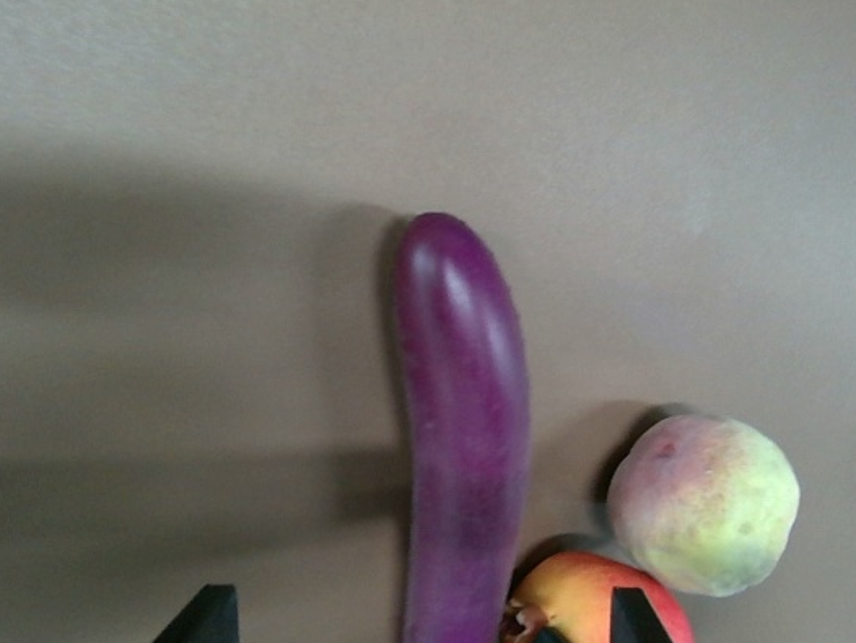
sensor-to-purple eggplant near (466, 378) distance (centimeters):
19.2
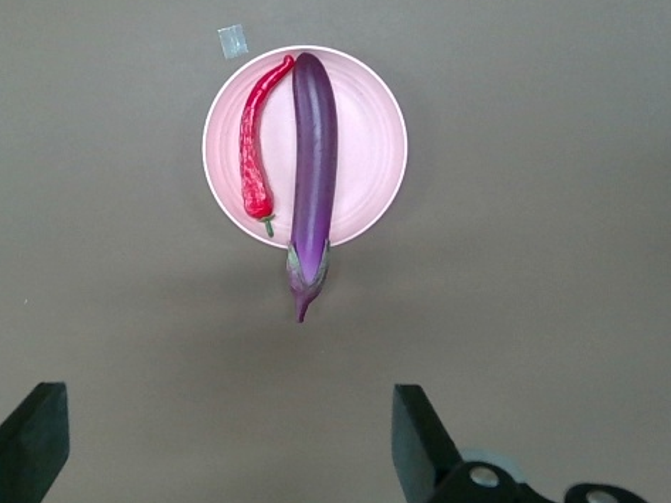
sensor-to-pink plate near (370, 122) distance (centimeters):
54.2
